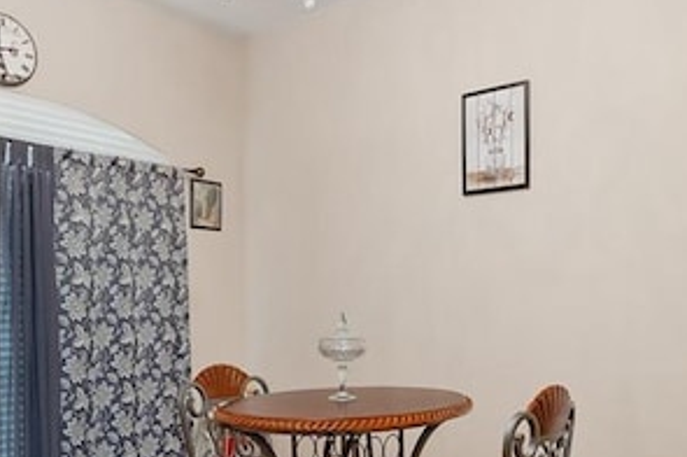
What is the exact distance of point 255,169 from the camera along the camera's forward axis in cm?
412

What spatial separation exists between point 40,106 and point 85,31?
0.46 meters

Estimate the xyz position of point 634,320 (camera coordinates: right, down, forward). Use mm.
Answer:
(1119, 366, 2720)

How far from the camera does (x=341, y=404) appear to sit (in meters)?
2.01

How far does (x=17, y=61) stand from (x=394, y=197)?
1831 mm

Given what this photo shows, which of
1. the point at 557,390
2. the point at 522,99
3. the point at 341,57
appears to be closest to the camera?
the point at 557,390

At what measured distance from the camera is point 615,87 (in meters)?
2.87

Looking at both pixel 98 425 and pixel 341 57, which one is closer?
pixel 98 425

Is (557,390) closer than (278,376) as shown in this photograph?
Yes

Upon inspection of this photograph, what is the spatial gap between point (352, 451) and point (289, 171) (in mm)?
2131

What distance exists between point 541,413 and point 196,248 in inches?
100

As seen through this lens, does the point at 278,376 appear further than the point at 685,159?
Yes

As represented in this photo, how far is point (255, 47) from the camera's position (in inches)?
167

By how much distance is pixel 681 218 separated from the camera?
2.66m

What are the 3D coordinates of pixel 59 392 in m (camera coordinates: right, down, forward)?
(-1.29, 0.75, 3.02)

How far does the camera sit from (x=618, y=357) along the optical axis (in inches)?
108

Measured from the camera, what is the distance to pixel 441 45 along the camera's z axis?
11.1ft

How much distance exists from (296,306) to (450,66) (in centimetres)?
147

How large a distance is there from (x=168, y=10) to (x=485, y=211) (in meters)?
2.03

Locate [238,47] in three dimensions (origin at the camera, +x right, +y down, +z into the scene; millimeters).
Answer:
(-630, -1045, 4259)

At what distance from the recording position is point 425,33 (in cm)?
346

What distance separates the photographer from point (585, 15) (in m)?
2.98

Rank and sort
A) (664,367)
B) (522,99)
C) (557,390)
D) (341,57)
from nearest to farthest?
(557,390) < (664,367) < (522,99) < (341,57)
